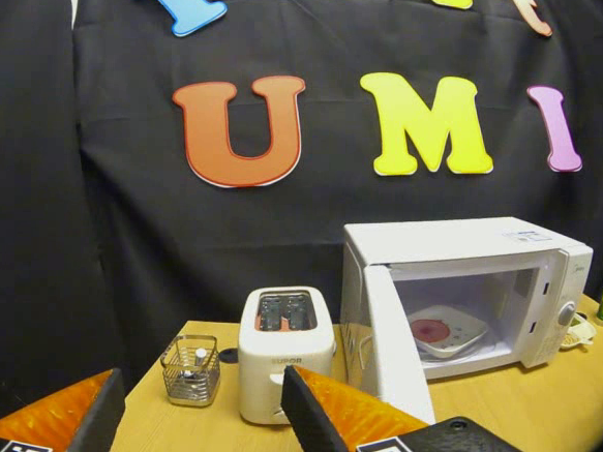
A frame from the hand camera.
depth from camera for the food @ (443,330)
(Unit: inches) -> 20.8 in.
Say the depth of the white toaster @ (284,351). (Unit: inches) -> 13.8 in.
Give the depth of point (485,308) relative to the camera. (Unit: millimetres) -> 543 mm.
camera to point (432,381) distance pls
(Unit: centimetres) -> 46.5 cm.
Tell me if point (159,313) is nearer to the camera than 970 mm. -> Yes.
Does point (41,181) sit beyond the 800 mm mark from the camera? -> No.
